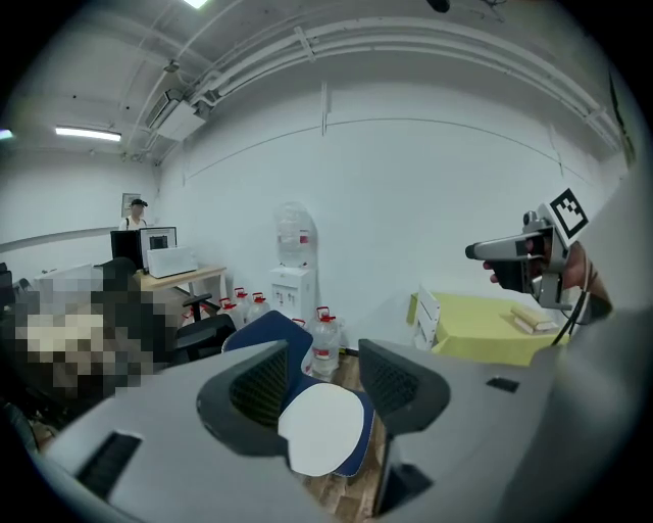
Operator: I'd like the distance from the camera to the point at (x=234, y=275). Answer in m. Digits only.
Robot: 1.867
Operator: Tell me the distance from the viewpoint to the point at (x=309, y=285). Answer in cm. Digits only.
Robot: 132.2
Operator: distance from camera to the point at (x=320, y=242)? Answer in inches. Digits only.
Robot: 53.9
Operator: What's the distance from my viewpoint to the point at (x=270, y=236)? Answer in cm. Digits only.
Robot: 155.2
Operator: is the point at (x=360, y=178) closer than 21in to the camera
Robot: No
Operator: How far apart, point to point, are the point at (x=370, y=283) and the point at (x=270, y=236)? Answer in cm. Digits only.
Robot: 109.7
